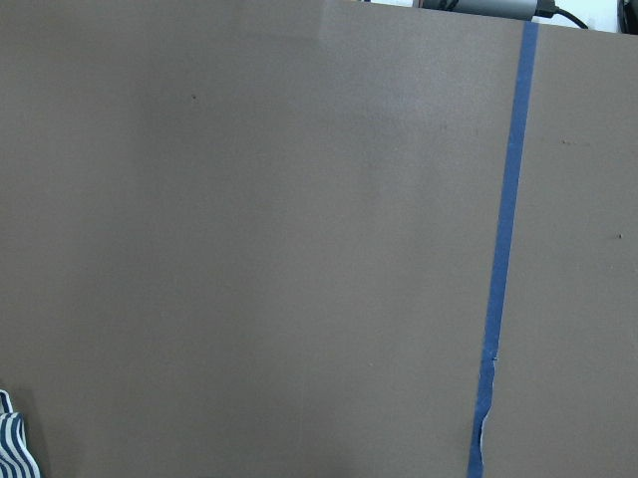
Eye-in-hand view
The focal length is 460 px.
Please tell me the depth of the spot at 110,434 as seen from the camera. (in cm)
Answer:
29.6
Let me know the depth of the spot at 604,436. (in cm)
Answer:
30.1
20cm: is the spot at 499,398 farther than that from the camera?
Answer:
yes
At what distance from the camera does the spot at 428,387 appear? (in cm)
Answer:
30.1
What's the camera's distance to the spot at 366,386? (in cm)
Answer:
30.1
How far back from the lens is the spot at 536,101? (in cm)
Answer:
31.2
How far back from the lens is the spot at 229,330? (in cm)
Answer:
30.1
